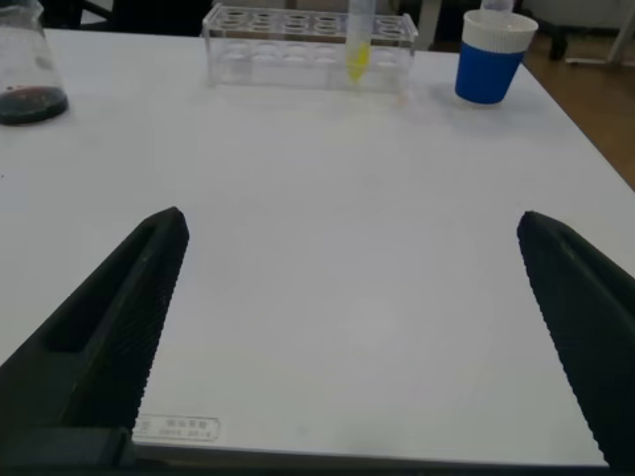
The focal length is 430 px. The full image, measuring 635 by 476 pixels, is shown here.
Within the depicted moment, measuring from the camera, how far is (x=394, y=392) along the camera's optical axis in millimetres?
240

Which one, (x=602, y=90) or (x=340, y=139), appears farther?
(x=602, y=90)

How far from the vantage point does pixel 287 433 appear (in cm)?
22.1

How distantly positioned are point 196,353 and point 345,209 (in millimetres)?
168

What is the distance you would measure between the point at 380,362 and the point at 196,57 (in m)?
0.503

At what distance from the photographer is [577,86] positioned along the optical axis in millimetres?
2405

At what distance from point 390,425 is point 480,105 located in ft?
1.350

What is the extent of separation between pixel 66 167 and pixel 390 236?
0.292m

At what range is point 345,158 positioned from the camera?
0.415 m

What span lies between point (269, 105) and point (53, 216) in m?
0.253

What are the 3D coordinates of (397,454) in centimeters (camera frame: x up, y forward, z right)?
(-11.0, 21.5, 4.1)

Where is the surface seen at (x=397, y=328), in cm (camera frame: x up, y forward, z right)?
(-5.8, 27.2, 5.1)

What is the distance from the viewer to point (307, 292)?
29.0 cm

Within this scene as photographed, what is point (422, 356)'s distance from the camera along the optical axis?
0.846 ft

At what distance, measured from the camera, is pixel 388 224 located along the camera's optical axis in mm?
346

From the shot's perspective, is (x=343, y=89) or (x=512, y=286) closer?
(x=512, y=286)

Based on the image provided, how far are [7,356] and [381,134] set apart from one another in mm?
365

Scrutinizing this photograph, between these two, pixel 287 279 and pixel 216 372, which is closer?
pixel 216 372

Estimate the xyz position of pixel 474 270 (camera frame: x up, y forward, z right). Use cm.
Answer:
(-2.4, 31.2, 11.5)

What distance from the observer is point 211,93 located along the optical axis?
50.5 cm

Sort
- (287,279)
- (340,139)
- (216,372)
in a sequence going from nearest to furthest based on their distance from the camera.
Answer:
1. (216,372)
2. (287,279)
3. (340,139)

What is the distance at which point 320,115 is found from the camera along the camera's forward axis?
0.474 m

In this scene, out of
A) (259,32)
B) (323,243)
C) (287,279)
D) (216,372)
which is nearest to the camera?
(216,372)
